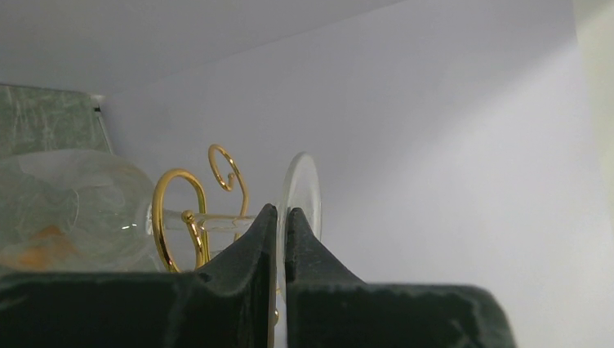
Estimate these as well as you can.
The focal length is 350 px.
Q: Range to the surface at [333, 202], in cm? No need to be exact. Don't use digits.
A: Sixty-seven centimetres.
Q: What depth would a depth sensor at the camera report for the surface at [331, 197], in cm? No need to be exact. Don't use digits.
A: Sixty-seven centimetres.
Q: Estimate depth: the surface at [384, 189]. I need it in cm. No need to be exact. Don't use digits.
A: Sixty-six centimetres.
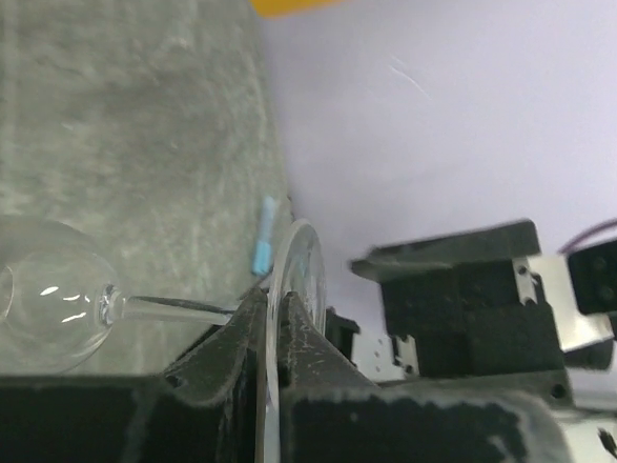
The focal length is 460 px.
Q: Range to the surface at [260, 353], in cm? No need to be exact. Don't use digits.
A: Nine centimetres.
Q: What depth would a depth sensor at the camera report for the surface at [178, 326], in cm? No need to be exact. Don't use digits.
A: Forty-eight centimetres.
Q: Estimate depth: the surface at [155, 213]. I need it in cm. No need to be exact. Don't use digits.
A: Forty-five centimetres.
